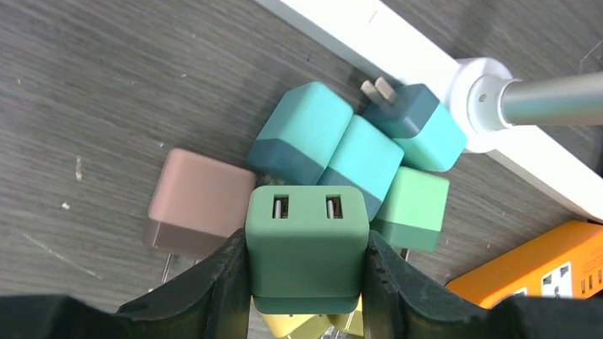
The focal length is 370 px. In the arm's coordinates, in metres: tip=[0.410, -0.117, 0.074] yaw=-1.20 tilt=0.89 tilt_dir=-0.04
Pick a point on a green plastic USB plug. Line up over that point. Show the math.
Green plastic USB plug: pixel (306, 224)
Where the gripper would land: (303, 238)
Gap right in the image ≈ -0.012 m
Gap up in the image ≈ 0.011 m
Image right, in the arm's axes = (cos(yaw), sin(yaw)) = (cos(-1.20), sin(-1.20)) = (0.362, -0.932)
Image up, in the arm's axes = (-sin(yaw), cos(yaw)) = (0.932, 0.362)
Move = gap right × image right + gap up × image up = -0.012 × (0.362, -0.932) + 0.011 × (0.932, 0.362) = (0.006, 0.015) m
New position = tip + move = (0.410, -0.117) + (0.006, 0.015) = (0.416, -0.102) m
Length of the move = √(0.006² + 0.015²) = 0.016 m
Lined up to begin with (within 0.02 m)? 0.016 < 0.02, so yes
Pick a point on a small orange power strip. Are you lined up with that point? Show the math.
Small orange power strip: pixel (562, 266)
Where the gripper would land: (303, 238)
Gap right in the image ≈ 0.218 m
Gap up in the image ≈ -0.045 m
Image right, in the arm's axes = (cos(yaw), sin(yaw)) = (cos(-1.20), sin(-1.20)) = (0.362, -0.932)
Image up, in the arm's axes = (-sin(yaw), cos(yaw)) = (0.932, 0.362)
Move = gap right × image right + gap up × image up = 0.218 × (0.362, -0.932) + (-0.045) × (0.932, 0.362) = (0.037, -0.219) m
New position = tip + move = (0.410, -0.117) + (0.037, -0.219) = (0.447, -0.336) m
Length of the move = √(0.037² + (-0.219)²) = 0.222 m
Lined up (within 0.02 m)? 0.222 ≥ 0.02, so no
